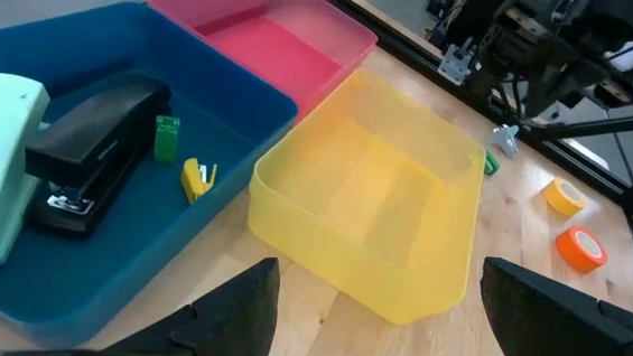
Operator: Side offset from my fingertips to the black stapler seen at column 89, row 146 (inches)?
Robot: 6.5 in to the left.
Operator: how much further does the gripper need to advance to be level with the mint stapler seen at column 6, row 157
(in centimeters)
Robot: 10.9 cm.
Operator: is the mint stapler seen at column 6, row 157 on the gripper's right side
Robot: No.
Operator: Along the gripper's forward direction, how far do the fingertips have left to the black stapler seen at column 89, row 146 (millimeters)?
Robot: 121 mm.
